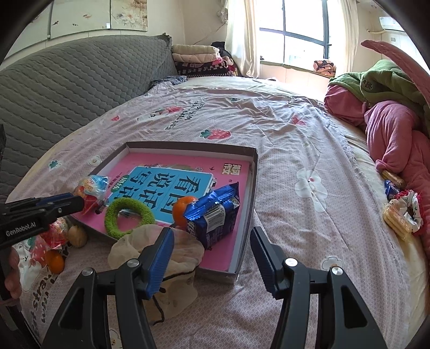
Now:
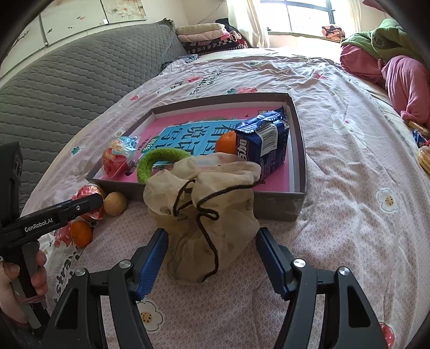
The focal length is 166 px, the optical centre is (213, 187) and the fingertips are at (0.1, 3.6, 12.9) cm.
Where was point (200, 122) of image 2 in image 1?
[167, 168]
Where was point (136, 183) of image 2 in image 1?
[102, 233]
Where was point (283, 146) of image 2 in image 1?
[233, 218]
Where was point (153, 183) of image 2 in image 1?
[116, 248]
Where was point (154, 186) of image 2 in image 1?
[116, 250]
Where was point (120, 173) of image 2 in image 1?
[91, 211]
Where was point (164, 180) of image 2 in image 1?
[124, 246]
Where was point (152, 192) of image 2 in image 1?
[114, 254]
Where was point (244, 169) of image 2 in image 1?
[185, 253]
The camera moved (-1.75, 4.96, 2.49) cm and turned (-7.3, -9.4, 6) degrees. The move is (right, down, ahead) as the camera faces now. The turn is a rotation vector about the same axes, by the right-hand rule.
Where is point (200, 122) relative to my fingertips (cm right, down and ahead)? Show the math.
Same point in image 1: (167, 168)
Lens distortion: too large to triangulate
Depth by eye ~ 28.0 cm
Right of the camera ~ -2.4 cm
Down from the camera ~ -11.8 cm
Offset = (right, down, depth) - fingertips = (-2.4, -11.8, 28.0) - (0.1, 3.6, 12.9) = (-2.5, -15.4, 15.1) cm
Between the fingers? no
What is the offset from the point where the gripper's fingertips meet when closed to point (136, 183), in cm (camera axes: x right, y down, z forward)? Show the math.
Same point in image 1: (102, 233)
Lens distortion: too large to triangulate
Depth by eye ~ 16.0 cm
Right of the camera ~ -8.0 cm
Down from the camera ~ -0.5 cm
Offset = (right, down, depth) - fingertips = (-8.0, -0.5, 16.0) - (0.1, 3.6, 12.9) = (-8.1, -4.1, 3.1) cm
Between the fingers? no
